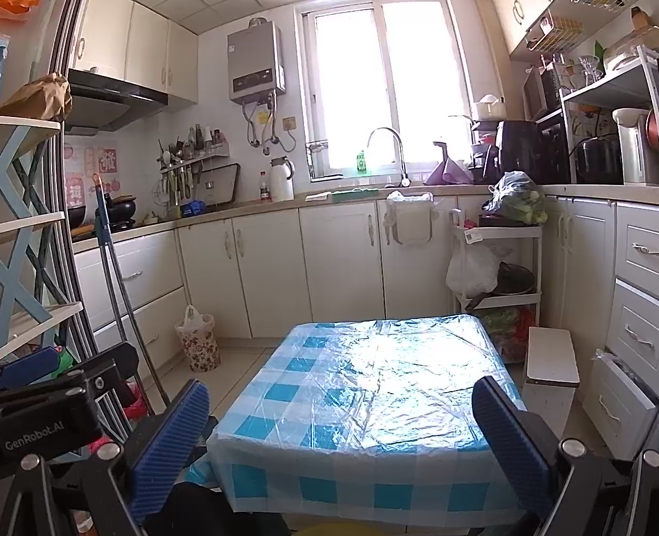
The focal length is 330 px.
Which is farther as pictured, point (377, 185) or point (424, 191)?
point (377, 185)

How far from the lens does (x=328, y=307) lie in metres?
1.618

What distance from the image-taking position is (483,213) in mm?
1205

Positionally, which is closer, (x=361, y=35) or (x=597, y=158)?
(x=597, y=158)

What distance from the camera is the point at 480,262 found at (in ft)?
3.799

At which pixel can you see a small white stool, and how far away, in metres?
(552, 359), 0.791 metres

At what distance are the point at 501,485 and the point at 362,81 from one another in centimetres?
221.0

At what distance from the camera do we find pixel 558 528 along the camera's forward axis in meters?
0.039

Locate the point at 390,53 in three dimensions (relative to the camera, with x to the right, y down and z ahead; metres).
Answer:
(0.390, -1.457, 1.813)

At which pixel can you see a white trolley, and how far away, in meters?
[498, 266], 1.176 meters

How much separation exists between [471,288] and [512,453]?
120.5cm

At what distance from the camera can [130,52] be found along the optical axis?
133.4 cm

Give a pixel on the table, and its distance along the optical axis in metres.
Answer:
[366,392], 0.541 metres

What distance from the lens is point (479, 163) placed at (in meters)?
1.663

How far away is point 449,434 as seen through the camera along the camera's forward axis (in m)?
0.396

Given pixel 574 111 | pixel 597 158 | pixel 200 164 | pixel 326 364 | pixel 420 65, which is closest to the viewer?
pixel 326 364

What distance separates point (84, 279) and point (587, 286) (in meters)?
1.899

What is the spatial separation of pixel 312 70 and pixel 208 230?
1.312 m

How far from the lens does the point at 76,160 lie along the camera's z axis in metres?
1.441

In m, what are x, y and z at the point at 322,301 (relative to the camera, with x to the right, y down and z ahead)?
(-0.037, 0.166, 1.620)
